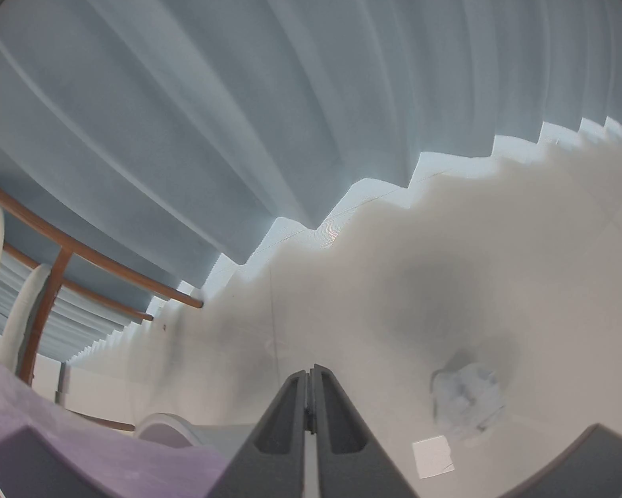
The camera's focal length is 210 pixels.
Question: Guess how far point (354, 222) is from the lens. Report lengths in cm. Answer in a sentence.
Answer: Point (354, 222) has a depth from the camera of 43.1 cm.

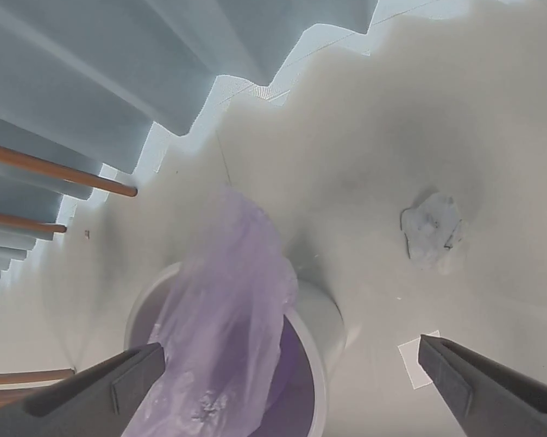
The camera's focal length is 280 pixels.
Question: Guess how far point (77, 327) is from the lens. Report lengths in cm. Answer in a sentence.
Answer: Point (77, 327) has a depth from the camera of 66.2 cm.

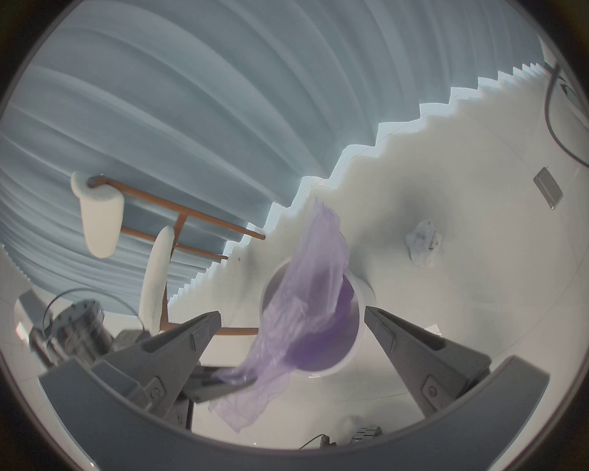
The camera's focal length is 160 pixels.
Question: Guess how far point (305, 178) is from the lens. Report lengths in cm. Answer in a sentence.
Answer: Point (305, 178) has a depth from the camera of 67.0 cm.

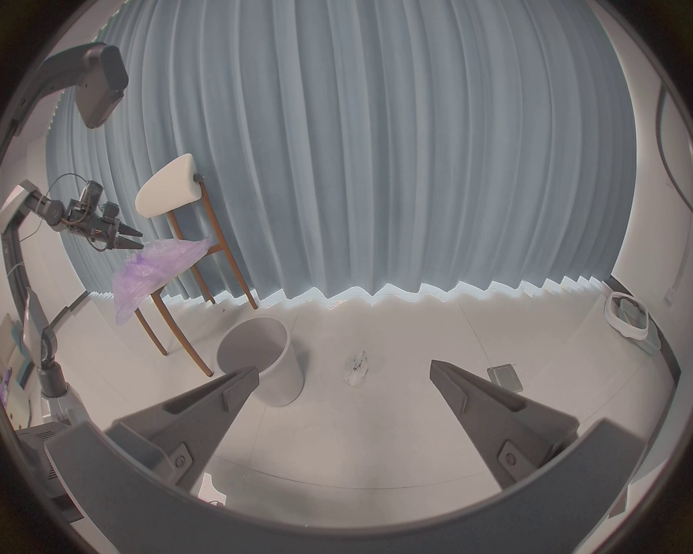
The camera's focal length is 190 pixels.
Question: Guess how far point (385, 133) is from the lens. Report lengths in cm. Answer in a sentence.
Answer: Point (385, 133) has a depth from the camera of 55.4 cm.

